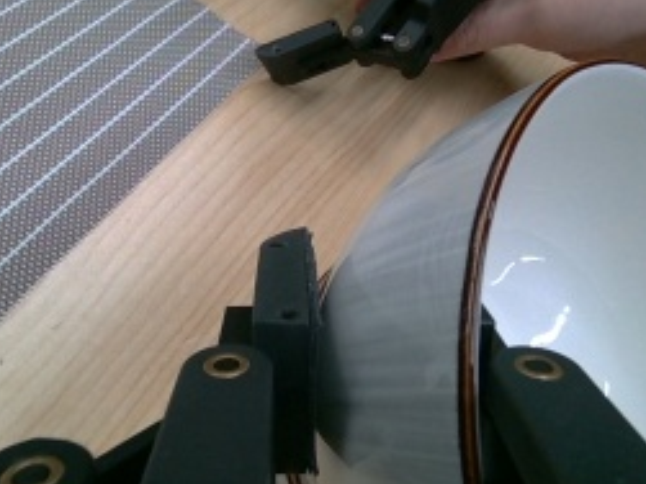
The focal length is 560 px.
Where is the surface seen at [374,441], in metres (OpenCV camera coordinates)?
(0.007, 0.028, 0.079)

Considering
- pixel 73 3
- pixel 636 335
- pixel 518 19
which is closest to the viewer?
pixel 636 335

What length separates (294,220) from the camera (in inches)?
9.51

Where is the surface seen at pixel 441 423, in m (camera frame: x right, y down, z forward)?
(0.015, 0.023, 0.070)

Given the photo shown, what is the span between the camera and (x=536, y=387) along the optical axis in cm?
6.9

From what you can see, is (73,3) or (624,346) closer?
(624,346)

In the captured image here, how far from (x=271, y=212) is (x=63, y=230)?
0.083m

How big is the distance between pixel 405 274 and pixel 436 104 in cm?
25.1

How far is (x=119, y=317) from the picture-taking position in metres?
0.193

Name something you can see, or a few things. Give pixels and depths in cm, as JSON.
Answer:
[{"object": "bowl", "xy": [629, 274], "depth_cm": 18.5}]

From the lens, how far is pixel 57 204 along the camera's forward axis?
20.0 cm

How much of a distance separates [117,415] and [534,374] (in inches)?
5.81

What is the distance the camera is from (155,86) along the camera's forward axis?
0.240 meters

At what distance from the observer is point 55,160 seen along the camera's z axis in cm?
20.6

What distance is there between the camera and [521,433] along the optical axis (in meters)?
0.064

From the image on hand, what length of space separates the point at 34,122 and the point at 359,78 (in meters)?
0.161

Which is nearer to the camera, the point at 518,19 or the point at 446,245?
the point at 446,245

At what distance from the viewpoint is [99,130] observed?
22.0cm
